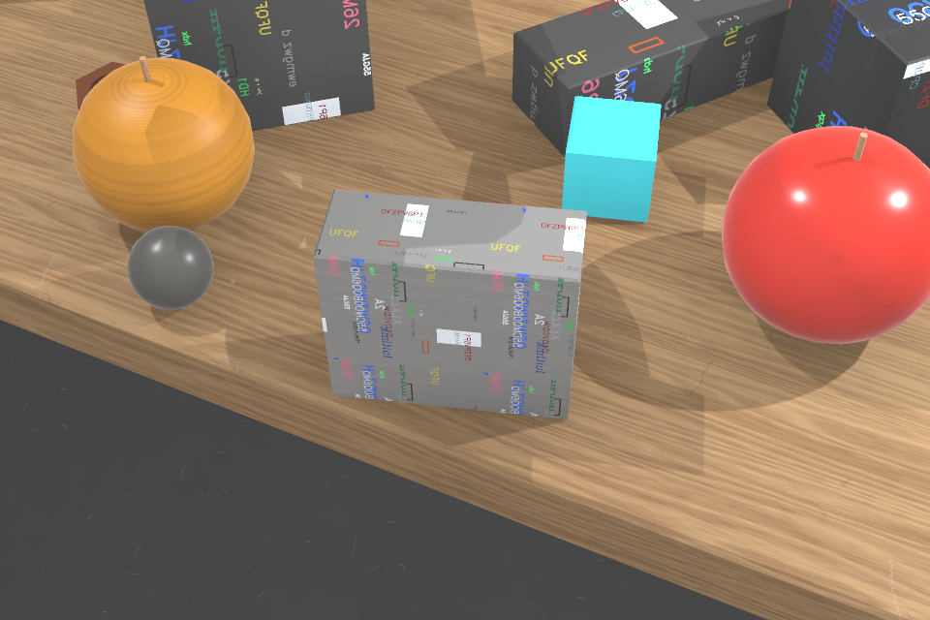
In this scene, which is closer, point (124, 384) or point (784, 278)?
point (784, 278)

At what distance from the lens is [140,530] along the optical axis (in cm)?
116.9

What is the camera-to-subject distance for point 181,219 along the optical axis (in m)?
0.464

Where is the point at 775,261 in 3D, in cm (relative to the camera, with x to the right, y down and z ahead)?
(10.4, -1.6, 41.0)

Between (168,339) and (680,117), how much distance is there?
0.240m

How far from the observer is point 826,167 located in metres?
0.408

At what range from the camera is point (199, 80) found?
18.13 inches

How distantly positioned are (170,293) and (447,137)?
0.147 meters

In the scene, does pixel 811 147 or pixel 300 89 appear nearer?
pixel 811 147

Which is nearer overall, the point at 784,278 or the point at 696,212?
the point at 784,278

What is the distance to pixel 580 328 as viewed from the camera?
455 millimetres

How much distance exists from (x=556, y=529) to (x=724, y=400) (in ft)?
0.245

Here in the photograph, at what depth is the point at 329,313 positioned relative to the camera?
1.317 feet

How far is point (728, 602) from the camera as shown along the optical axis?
410 millimetres

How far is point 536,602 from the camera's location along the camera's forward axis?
3.658 feet

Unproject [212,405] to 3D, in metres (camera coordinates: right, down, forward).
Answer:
(-0.261, 0.099, 1.268)

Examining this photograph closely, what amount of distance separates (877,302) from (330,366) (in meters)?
0.185
